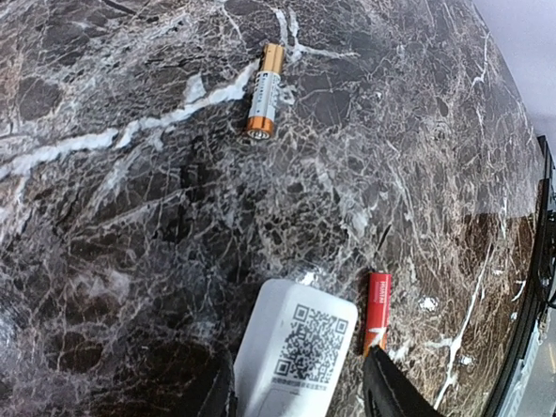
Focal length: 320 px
Operator: Select true or false: the gold-and-white battery near (261,115) is to the right of the red battery near (380,281).
(A) false (B) true
Robot: (A) false
Operator: Reading the photo row by row from the top, which of the red battery near (380,281) or the gold-and-white battery near (261,115) would you reach first?
(A) the red battery (B) the gold-and-white battery
Robot: (B) the gold-and-white battery
Operator: In the image, which direction should the gold-and-white battery near (261,115) be nudged to increase its distance from the red battery near (380,281), left or right?
(A) left (B) right
Robot: (A) left
